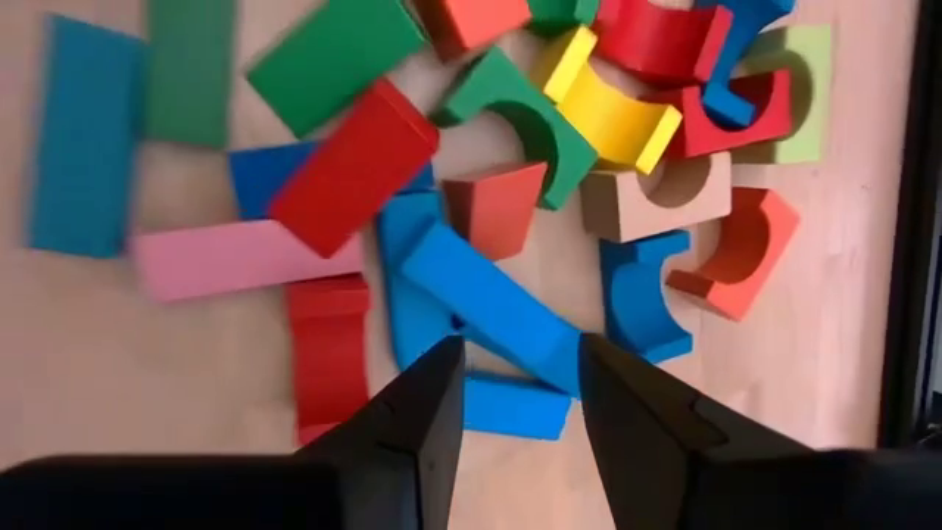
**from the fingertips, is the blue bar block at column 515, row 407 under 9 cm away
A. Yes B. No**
B.

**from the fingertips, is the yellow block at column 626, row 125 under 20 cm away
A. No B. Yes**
B.

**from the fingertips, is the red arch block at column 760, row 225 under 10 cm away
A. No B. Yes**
A.

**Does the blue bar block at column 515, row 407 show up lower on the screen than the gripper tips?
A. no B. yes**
B.

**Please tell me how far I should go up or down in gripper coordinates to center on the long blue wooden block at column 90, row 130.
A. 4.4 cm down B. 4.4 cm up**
B.

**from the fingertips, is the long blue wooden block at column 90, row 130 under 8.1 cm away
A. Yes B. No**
B.

